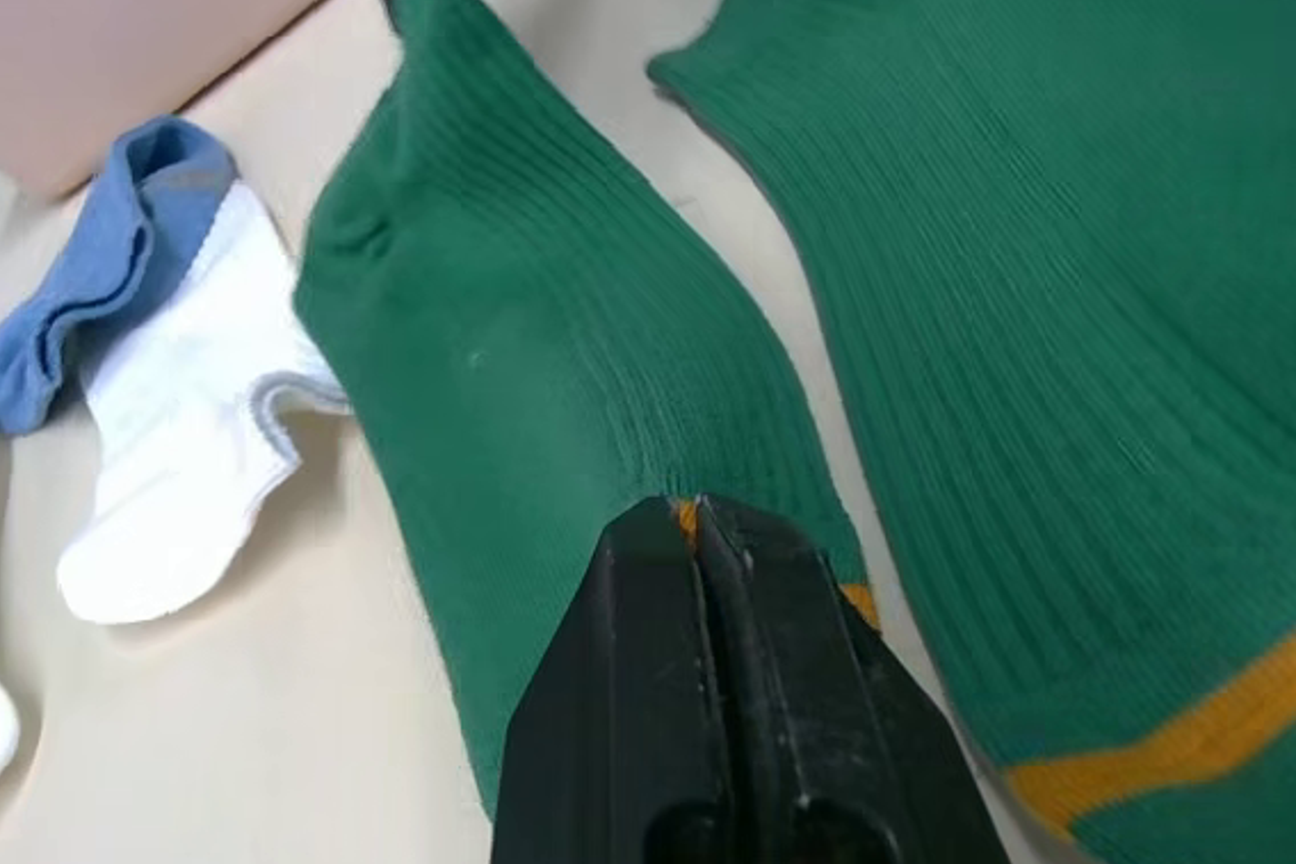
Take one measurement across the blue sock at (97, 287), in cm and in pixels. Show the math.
Real size ≈ 12.9 cm
Edges: (5, 429), (201, 130)
Apparent size = sqrt((201 - 5)^2 + (429 - 130)^2) = 358 px
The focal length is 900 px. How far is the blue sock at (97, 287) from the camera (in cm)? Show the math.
Distance = focal length * real size / apparent size = 900 * 12.9 / 358 = 32.4 cm
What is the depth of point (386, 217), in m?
0.202
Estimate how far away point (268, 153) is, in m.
0.321
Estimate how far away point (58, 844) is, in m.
0.177
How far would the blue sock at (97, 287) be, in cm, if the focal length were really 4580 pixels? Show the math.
Distance = focal length * real size / apparent size = 4580 * 12.9 / 358 = 165.0 cm
